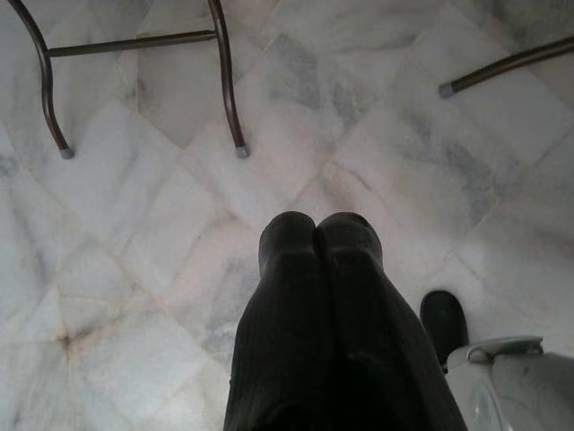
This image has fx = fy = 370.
Query: I'd like to know how much farther the point at column 30, row 117 is than the point at column 514, row 27 from where the camera is. [centimeters] Leave out the unit.
Result: 29.2
Query: What depth would a depth sensor at the camera report for the point at column 530, row 332? [centimeters] Leave out the unit.
Result: 58.2
Query: Does the point at column 315, row 136 or the point at column 473, row 391 sit farther from the camera?
Result: point at column 315, row 136
Query: Q: distance between the point at column 514, row 27 and the point at column 315, row 136? [centimeters] Leave out the unit.
Result: 39.3
Query: Work out which of the point at column 503, row 127 and the point at column 91, row 74 is closer to the camera.
Result: point at column 503, row 127
Query: how far away is the point at column 530, row 332 from the point at column 30, row 117
[centimeters] Leave out the unit.
Result: 118.7
